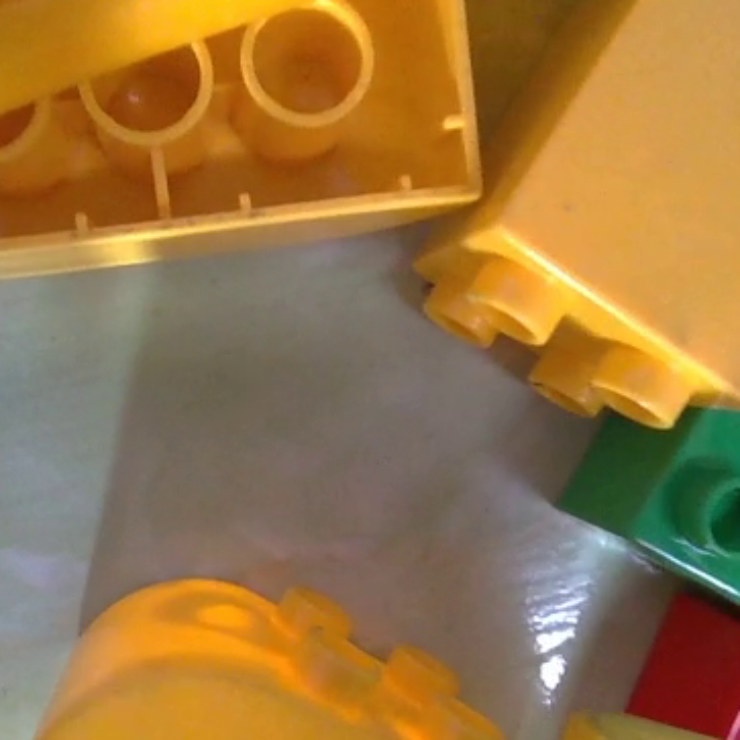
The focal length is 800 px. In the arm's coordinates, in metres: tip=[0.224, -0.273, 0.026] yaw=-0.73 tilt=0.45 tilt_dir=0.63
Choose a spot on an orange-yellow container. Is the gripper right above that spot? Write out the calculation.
Orange-yellow container: pixel (312, 123)
Going straight down, the gripper lands at: (274, 700)
Error right in the image ≈ 0.003 m
Error up in the image ≈ 0.063 m
Image right, in the arm's axes = (cos(yaw), sin(yaw)) = (cos(-0.73), sin(-0.73)) = (0.745, -0.667)
Image up, in the arm's axes = (-sin(yaw), cos(yaw)) = (0.667, 0.745)
Move = error right × image right + error up × image up = 0.003 × (0.745, -0.667) + 0.063 × (0.667, 0.745) = (0.044, 0.045) m
New position = tip + move = (0.224, -0.273) + (0.044, 0.045) = (0.268, -0.228) m
Length of the move = √(0.044² + 0.045²) = 0.063 m
Lined up (within 0.02 m)? 0.063 ≥ 0.02, so no
